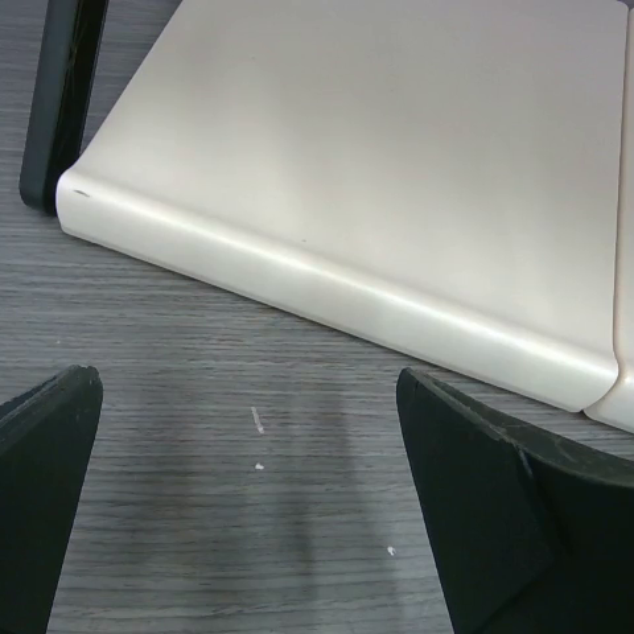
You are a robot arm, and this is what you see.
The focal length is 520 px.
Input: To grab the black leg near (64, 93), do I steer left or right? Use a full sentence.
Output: The lateral correction needed for the black leg near (64, 93) is to the left.
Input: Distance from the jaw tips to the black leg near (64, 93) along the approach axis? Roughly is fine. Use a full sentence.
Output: For the fingertips to be even with the black leg near (64, 93), the arm must advance 11 centimetres.
